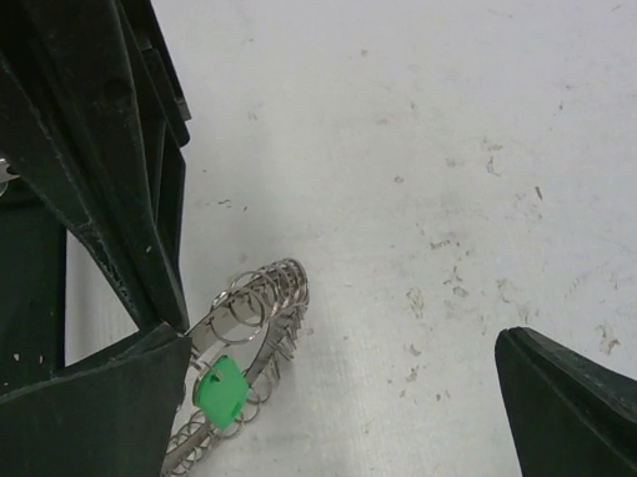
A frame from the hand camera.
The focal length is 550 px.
1. The green tag @ column 220, row 397 sideways from the fingers: how far?
A) left 4.8 centimeters
B) right 4.8 centimeters
A) left 4.8 centimeters
2. How much more must the gripper move forward for its fingers to be level with the green tag @ column 220, row 397?
A) 1.8 centimeters
B) 3.7 centimeters
A) 1.8 centimeters
